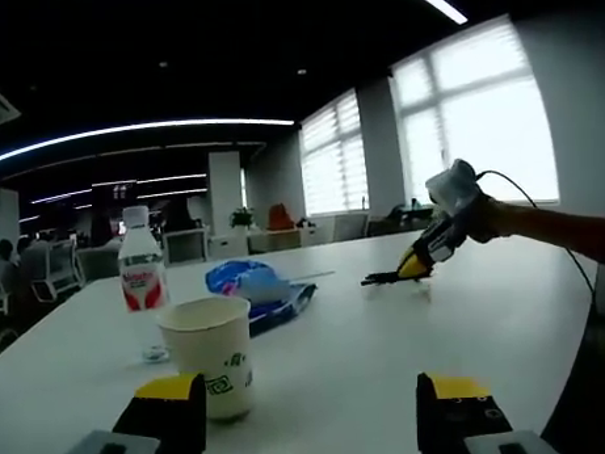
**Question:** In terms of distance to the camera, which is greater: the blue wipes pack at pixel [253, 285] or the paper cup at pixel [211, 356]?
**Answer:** The blue wipes pack.

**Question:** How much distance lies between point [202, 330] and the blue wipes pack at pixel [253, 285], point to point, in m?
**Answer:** 0.244 metres.

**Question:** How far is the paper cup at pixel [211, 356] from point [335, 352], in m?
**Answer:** 0.158 metres.

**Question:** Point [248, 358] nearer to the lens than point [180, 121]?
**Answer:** Yep.

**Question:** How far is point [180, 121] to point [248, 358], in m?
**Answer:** 4.614 metres.

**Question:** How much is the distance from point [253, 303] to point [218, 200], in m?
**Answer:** 5.683 metres.

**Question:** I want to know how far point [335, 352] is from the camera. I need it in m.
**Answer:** 0.276 metres.

